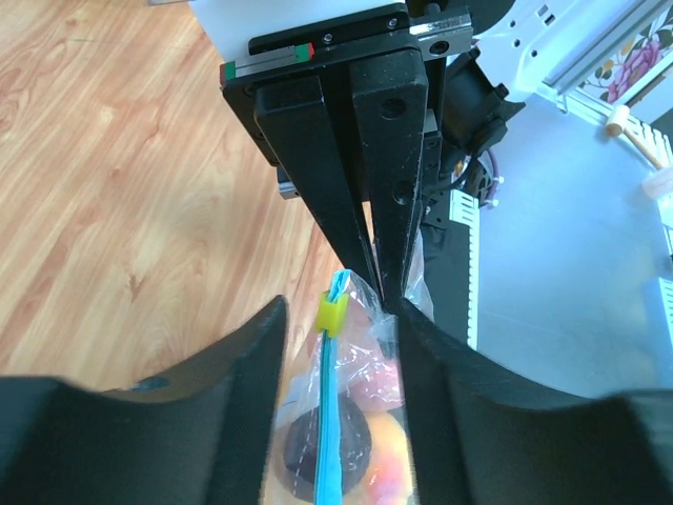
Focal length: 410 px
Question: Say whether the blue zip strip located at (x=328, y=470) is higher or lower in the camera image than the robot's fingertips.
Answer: Lower.

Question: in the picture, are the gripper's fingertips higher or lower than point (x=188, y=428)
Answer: Higher.

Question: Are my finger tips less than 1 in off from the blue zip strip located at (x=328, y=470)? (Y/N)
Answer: N.

